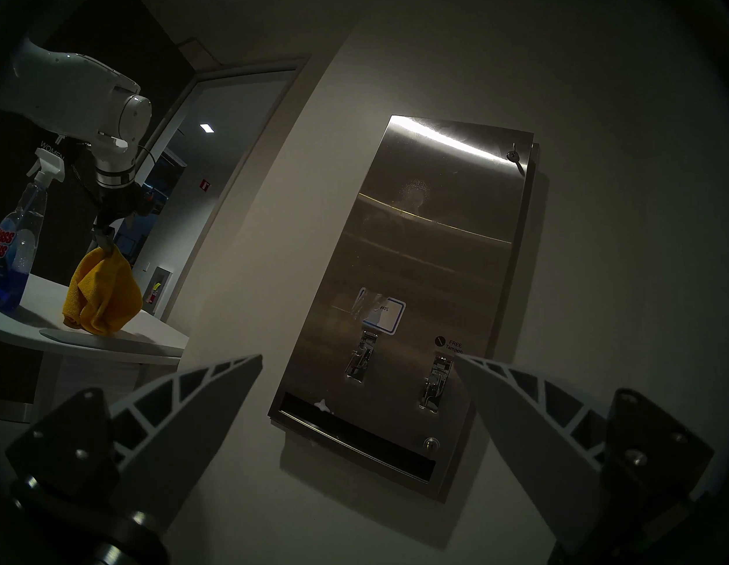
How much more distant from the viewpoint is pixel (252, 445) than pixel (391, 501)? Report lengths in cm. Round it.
8
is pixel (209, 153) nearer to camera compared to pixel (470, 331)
no
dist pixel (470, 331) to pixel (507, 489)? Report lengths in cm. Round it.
26
